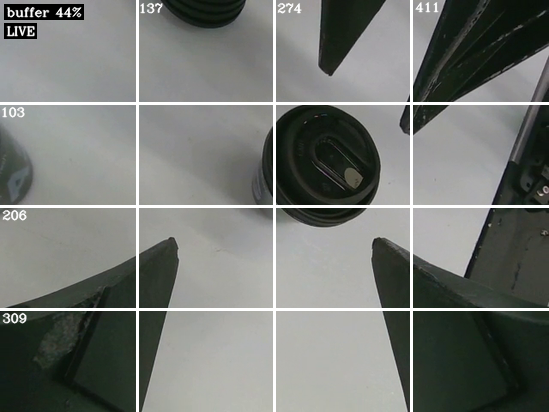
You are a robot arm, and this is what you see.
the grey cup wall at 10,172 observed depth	8.6 in
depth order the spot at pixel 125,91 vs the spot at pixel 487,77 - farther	the spot at pixel 125,91
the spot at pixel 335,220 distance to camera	9.2 in
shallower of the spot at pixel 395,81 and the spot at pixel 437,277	the spot at pixel 437,277
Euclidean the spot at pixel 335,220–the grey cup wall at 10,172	8.6 in
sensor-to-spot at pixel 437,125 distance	16.1 in
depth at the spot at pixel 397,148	15.2 in
